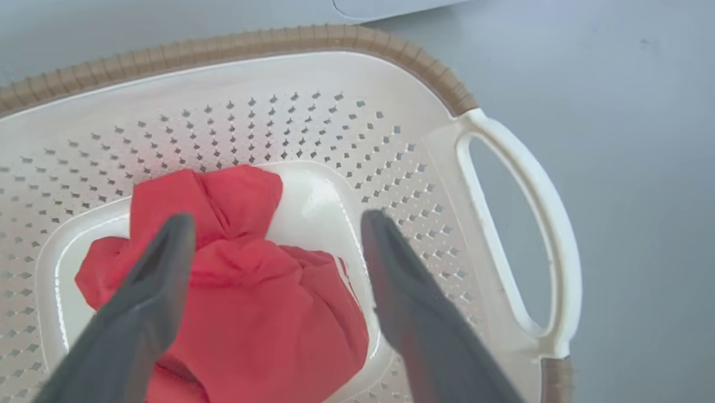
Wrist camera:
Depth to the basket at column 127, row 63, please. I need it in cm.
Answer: 18.8 cm
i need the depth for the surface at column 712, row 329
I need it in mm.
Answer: 411 mm
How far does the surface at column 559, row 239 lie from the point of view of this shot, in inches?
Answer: 8.4 in
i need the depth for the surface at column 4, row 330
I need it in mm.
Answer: 214 mm
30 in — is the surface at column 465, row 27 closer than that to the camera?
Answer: yep
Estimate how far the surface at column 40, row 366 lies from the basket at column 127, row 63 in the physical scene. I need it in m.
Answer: 0.195 m
